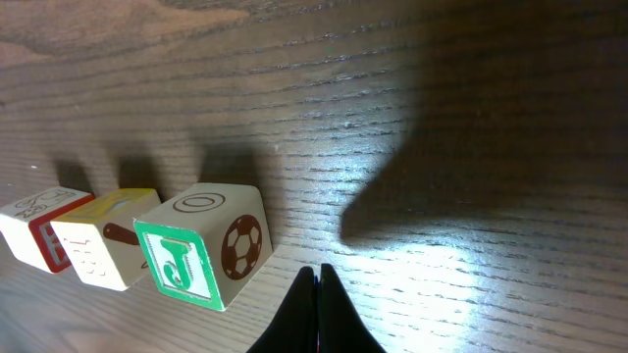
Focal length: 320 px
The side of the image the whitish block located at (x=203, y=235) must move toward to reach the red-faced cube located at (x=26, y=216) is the left.
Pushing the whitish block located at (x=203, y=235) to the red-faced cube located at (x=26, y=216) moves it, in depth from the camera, farther
